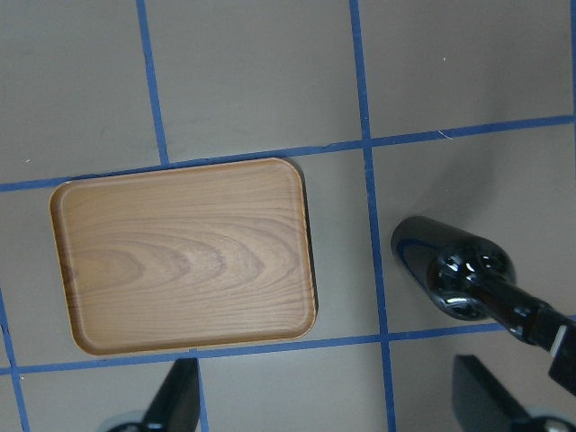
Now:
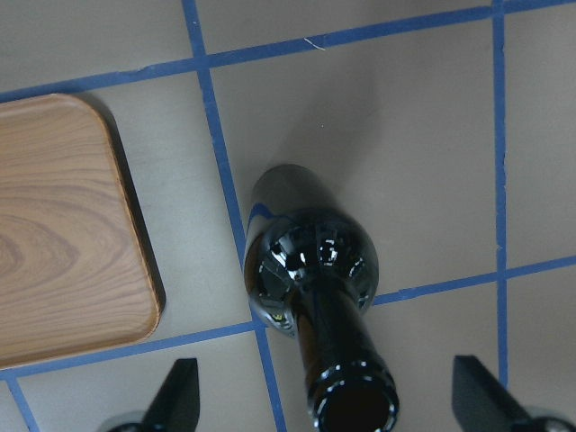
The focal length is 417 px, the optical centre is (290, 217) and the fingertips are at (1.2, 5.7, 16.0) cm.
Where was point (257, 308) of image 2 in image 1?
[436, 297]
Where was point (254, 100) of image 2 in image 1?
[400, 169]
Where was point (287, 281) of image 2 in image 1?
[462, 279]
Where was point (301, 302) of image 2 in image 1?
[478, 288]
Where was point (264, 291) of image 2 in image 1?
[442, 287]
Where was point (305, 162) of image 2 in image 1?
[433, 215]
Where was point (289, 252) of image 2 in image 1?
[459, 263]
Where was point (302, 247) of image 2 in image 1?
[468, 260]
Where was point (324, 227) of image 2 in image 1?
[480, 248]
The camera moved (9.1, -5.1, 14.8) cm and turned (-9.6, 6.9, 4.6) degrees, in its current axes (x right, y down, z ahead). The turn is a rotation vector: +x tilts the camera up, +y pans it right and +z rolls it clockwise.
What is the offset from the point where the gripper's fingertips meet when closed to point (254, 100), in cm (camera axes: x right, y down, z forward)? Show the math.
Match in image 1: (400, 169)
Lens distortion: small
Without the rotation = (400, 169) rotated by (9.6, -6.9, -4.6) degrees = (344, 91)
Disparity in x = 344 − 254 = 90 px
Pixels from centre = 344 − 290 = 54 px
Depth = (focal length × move right − pixels from centre × move ahead) / disparity = (417 × 9.1 − 54 × 14.8) / 90 = (3794.7 − 799.2) / 90 = 2995.5 / 90 = 33.3 cm
Right of the camera = (x − centre x) × depth / focal length = (254 − 290) × 33.3 / 417 = -2.9 cm
Down from the camera = (y − centre y) × depth / focal length = (100 − 217) × 33.3 / 417 = -9.3 cm
From the fingertips = (right, down, depth) − fingertips = (-2.9, -9.3, 33.3) − (1.2, 5.7, 16.0) = (-4.1, -15.0, 17.3) cm
Between the fingers? no
